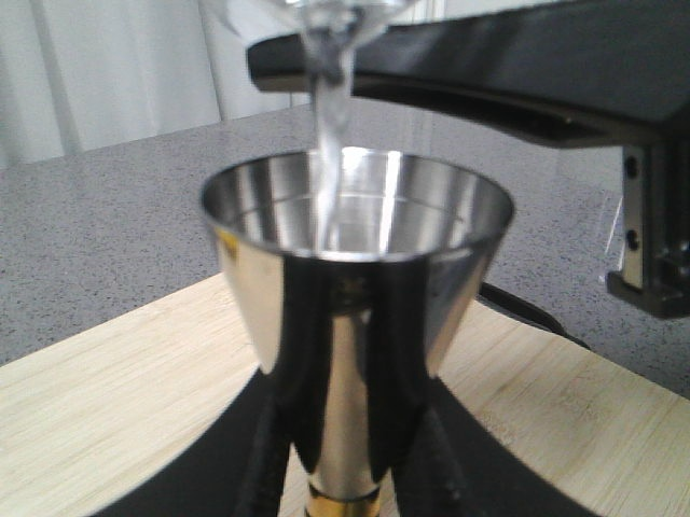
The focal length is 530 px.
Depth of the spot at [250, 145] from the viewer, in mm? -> 604mm.
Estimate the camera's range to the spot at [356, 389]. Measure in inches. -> The depth is 3.0in.
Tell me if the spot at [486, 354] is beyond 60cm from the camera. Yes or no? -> No
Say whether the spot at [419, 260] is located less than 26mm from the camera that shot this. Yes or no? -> No
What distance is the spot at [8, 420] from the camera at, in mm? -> Roughly 235mm.
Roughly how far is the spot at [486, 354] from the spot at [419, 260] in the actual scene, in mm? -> I get 235mm.
